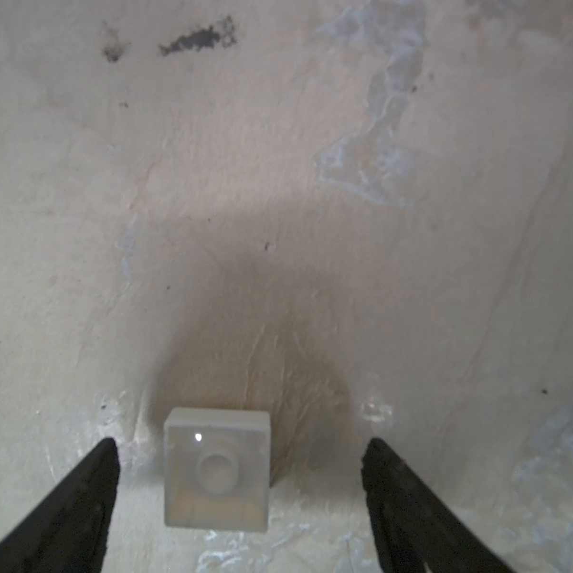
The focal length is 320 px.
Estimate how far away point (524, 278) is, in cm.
10.0
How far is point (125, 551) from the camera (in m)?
0.12
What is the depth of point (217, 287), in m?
0.10
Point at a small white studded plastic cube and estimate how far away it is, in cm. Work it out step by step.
Pixel: (217, 442)
Edge pixels: (164, 467), (269, 471)
Size in the image = sqrt((269 - 164)**2 + (471 - 467)**2) = 105 px
Real size ~ 3.1 cm
Depth = focal length * real size / size in the image = 320 * 3.1 / 105 = 9.4 cm
